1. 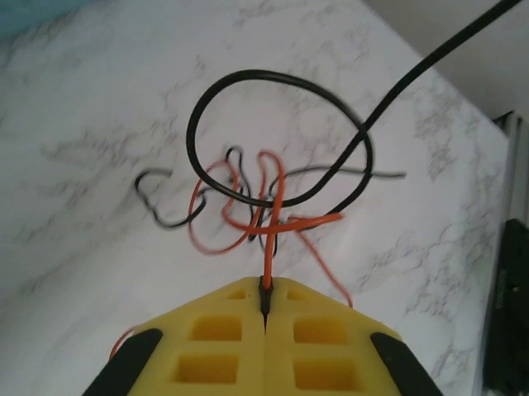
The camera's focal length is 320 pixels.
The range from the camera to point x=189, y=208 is 22.6 cm.
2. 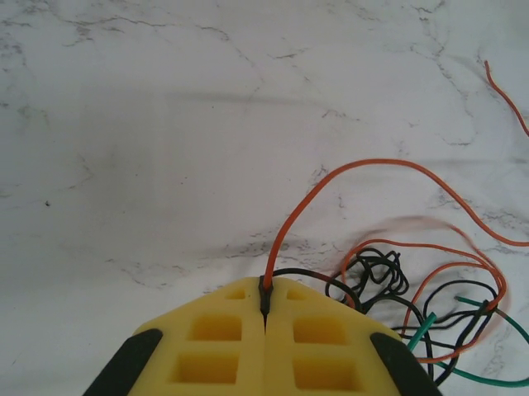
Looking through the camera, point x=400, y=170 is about 19.6 cm away.
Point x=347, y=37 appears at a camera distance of 19.4 cm.
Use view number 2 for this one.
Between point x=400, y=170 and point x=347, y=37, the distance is 8.7 cm.
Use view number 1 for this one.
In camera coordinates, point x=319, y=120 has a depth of 31.1 cm.
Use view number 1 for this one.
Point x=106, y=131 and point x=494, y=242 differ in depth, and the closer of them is point x=106, y=131.
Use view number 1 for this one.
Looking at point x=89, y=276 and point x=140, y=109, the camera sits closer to point x=89, y=276.
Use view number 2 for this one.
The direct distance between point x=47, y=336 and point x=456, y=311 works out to 22.2 cm.
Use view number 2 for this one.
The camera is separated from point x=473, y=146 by 21.3 cm.
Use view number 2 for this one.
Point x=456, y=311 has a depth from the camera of 19.7 cm.
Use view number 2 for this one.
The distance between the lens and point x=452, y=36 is 21.6 cm.
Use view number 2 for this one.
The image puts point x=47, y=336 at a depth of 14.0 cm.
